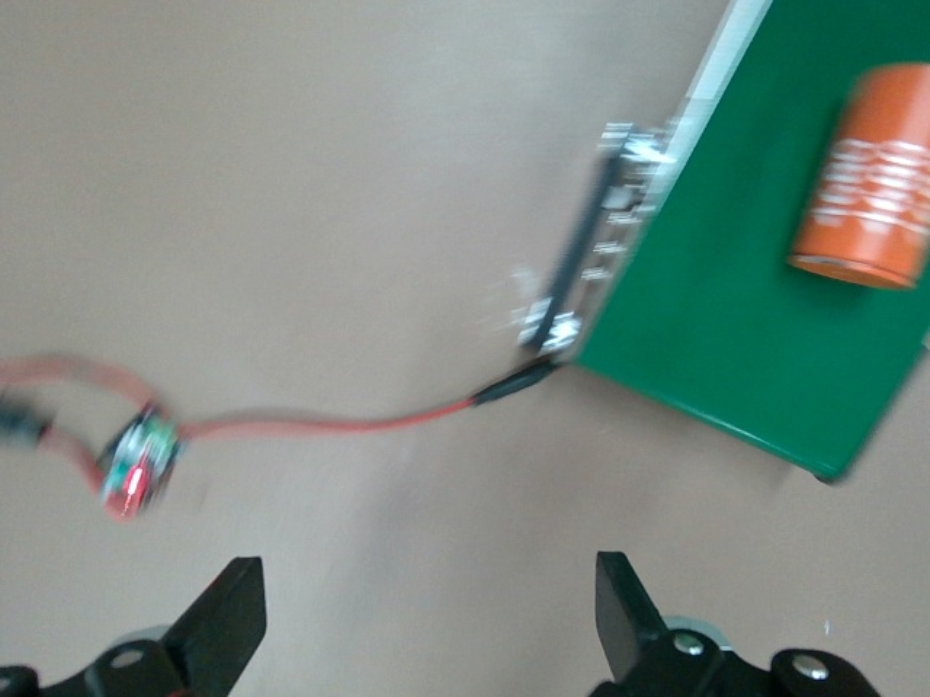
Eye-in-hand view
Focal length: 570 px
### How far are the tips of the gripper jaws from the orange cylinder at pixel x=866, y=221 in centimetres?
22.5 centimeters

